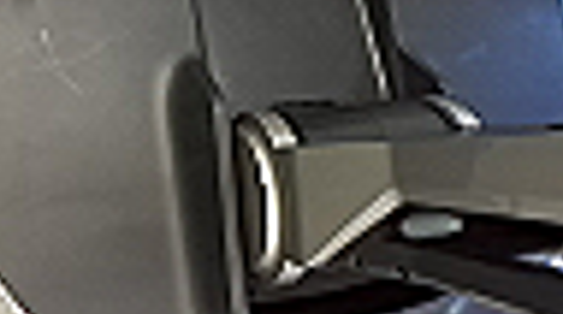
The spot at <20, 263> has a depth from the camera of 0.360 m.
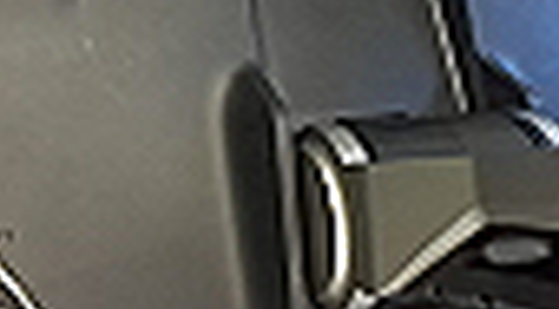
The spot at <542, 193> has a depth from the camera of 0.236 m.
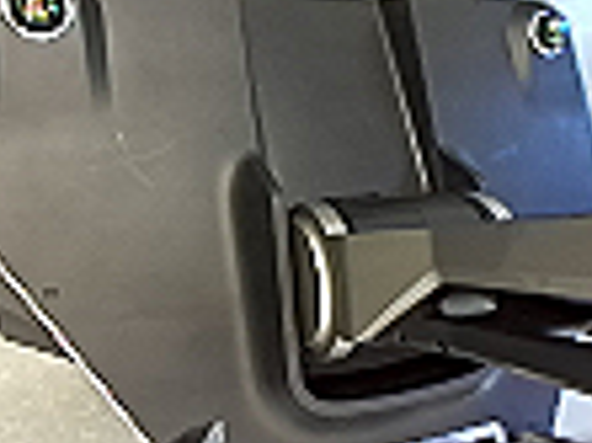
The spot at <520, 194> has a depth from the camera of 0.536 m.
